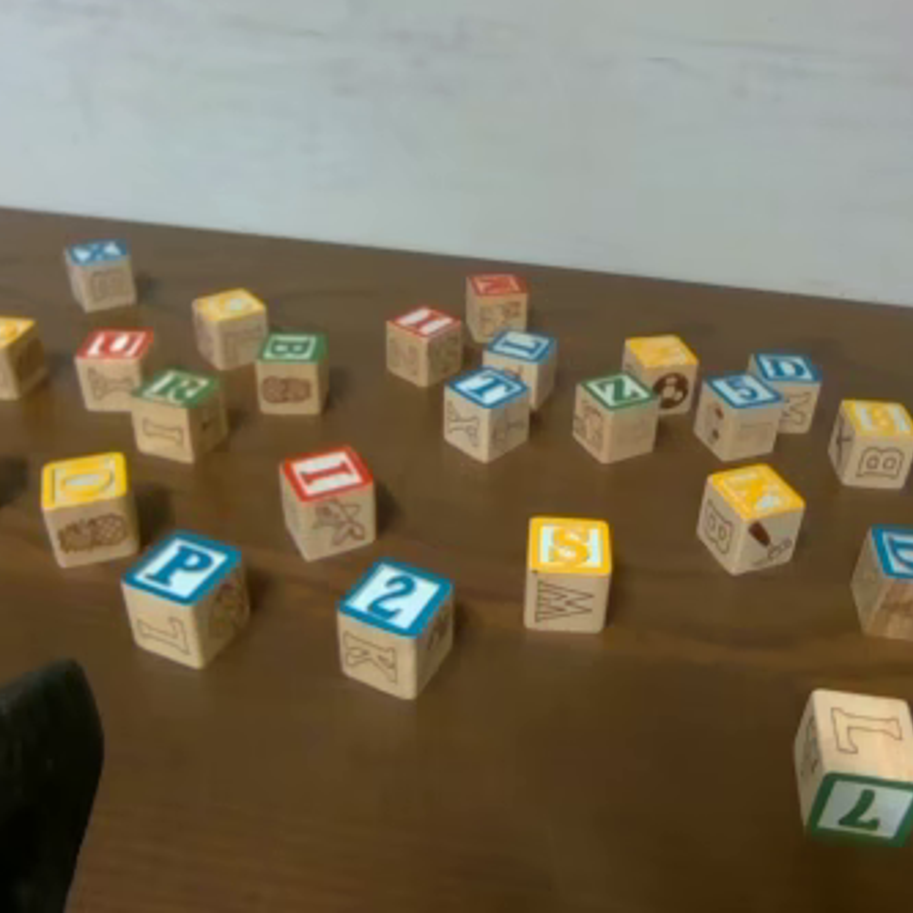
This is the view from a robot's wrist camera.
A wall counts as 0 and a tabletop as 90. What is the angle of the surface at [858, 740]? 89 degrees
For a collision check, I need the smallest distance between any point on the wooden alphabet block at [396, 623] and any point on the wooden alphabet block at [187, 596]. 3.8 centimetres
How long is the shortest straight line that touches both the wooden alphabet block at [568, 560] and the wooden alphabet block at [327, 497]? 6.4 centimetres
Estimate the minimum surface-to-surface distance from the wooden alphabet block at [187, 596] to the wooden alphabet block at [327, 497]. 3.5 centimetres
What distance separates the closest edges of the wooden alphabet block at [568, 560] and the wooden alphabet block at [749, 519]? 5.3 centimetres
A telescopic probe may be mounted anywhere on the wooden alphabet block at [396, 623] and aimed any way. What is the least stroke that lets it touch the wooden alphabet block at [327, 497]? 4.6 centimetres
